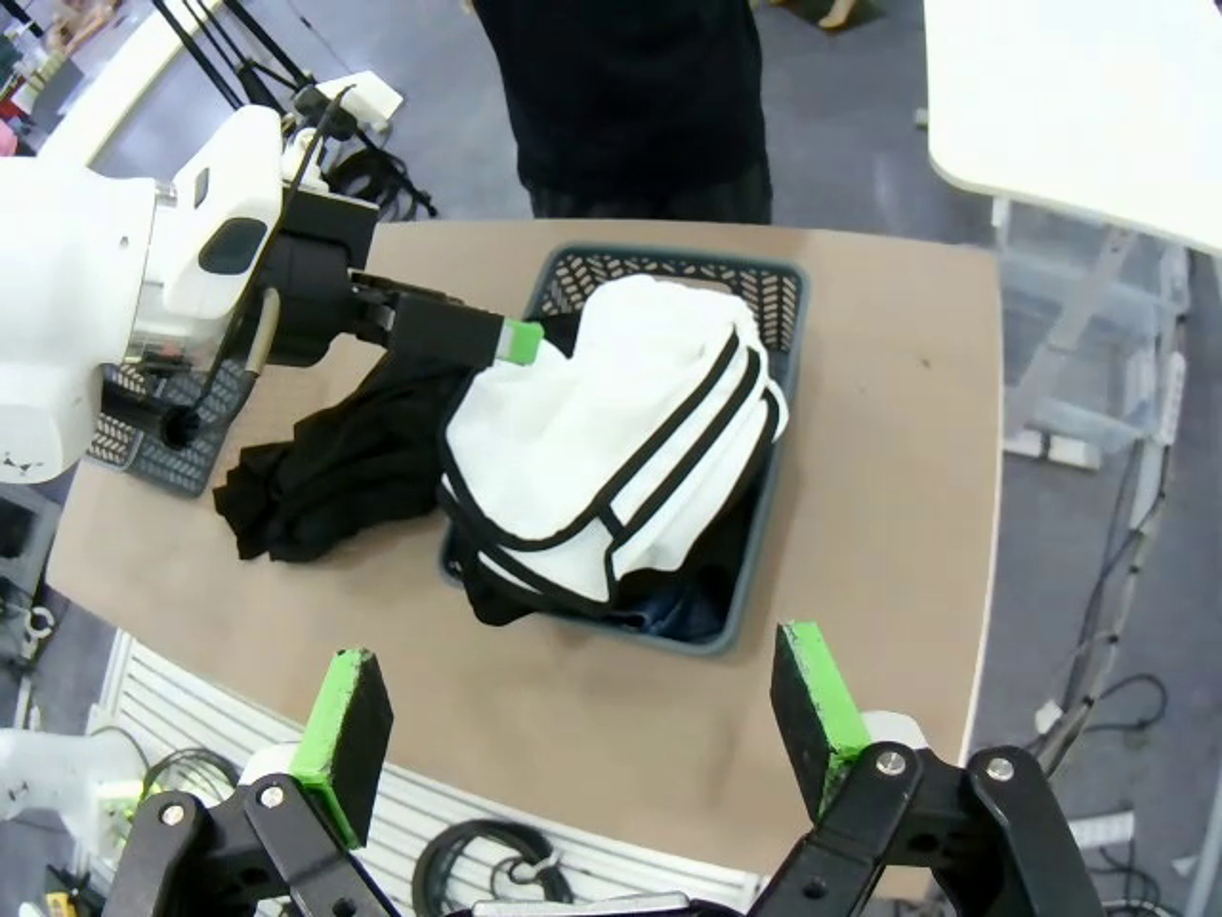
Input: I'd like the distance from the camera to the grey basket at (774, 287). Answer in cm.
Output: 53.6 cm from the camera.
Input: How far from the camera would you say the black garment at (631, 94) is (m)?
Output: It's 0.707 m away.
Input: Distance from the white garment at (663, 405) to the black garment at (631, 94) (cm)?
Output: ~49.9 cm
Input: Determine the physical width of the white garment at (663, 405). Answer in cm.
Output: About 15.0 cm, judging by the image.
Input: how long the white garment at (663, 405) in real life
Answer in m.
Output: 0.221 m, roughly.
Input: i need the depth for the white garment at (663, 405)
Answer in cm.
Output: I'd say 39.9 cm.
